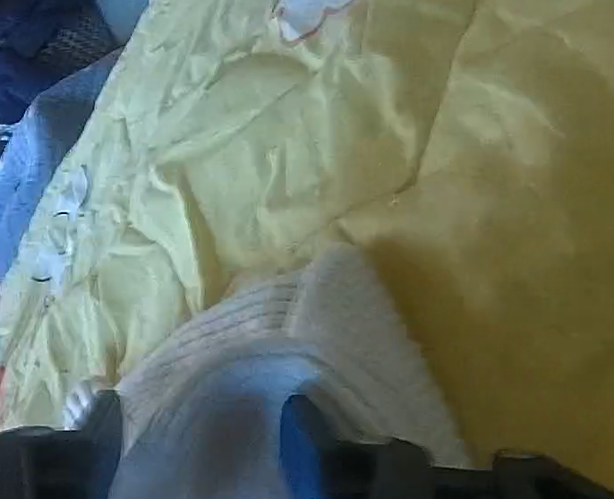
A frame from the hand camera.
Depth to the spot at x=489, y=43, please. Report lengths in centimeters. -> The spot at x=489, y=43 lies at roughly 17.3 cm from the camera.
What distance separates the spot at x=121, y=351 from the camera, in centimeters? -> In this image, the depth of the spot at x=121, y=351 is roughly 31.9 cm.
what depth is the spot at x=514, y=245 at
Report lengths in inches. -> The range from the camera to the spot at x=514, y=245 is 5.9 in.
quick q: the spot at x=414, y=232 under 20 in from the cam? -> yes
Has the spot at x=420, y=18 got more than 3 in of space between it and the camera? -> yes
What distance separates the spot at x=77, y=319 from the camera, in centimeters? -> The camera sees the spot at x=77, y=319 at a depth of 36.5 cm.
